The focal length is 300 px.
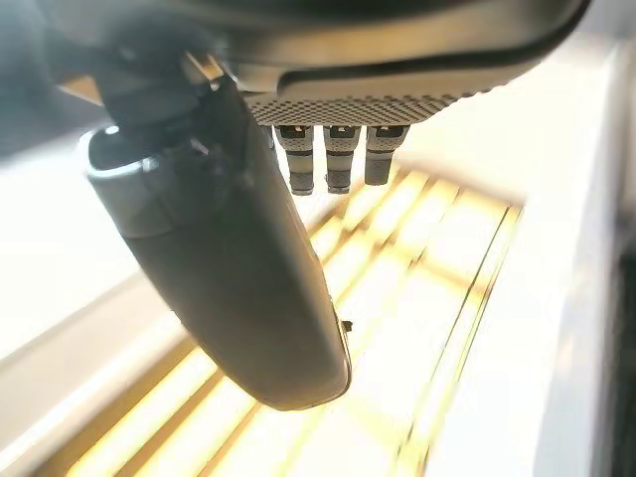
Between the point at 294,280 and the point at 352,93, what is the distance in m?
0.044

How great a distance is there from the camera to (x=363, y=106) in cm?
7.6

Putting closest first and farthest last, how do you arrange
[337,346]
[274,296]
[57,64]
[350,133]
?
[57,64] → [274,296] → [337,346] → [350,133]

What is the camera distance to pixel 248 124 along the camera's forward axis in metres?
0.054

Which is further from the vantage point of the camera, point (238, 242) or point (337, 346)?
point (337, 346)

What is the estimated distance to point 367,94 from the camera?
0.221ft

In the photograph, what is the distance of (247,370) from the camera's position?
0.084m

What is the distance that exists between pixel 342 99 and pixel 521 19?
3.6cm

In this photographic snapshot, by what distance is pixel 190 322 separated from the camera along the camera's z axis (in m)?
0.068

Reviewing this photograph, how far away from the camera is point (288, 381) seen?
0.091 m

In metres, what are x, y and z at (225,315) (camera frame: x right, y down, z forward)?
(-0.020, 0.015, 0.066)

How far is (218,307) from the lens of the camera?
2.53 inches

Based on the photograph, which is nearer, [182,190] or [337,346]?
[182,190]

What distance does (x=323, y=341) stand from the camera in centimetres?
8.6

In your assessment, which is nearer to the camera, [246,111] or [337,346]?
[246,111]

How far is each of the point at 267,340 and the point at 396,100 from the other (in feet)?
0.214

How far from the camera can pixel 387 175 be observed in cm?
17.7

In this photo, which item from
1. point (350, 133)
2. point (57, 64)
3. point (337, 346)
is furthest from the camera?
point (350, 133)

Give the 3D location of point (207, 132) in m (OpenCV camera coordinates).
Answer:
(-0.018, -0.019, 0.049)

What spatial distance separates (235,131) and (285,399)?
82mm

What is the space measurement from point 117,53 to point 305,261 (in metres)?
0.049

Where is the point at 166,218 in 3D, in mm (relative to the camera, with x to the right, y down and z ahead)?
(-26, -5, 52)
